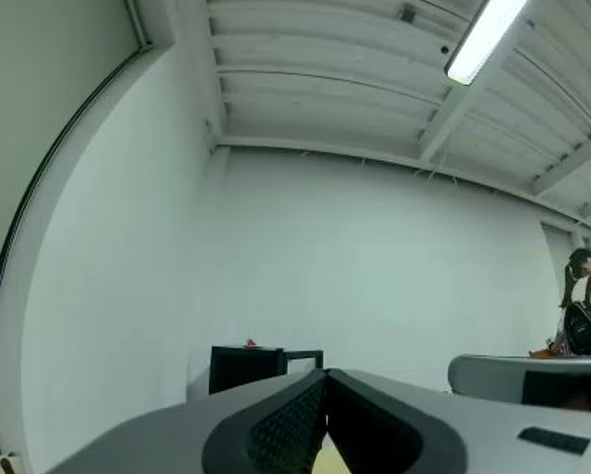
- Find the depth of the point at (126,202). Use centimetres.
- 91.8 cm
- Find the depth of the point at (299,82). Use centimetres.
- 154.7 cm
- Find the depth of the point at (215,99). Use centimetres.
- 158.4 cm
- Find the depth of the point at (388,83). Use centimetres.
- 144.0 cm
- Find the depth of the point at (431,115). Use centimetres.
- 159.0 cm
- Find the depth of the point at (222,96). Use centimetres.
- 167.5 cm
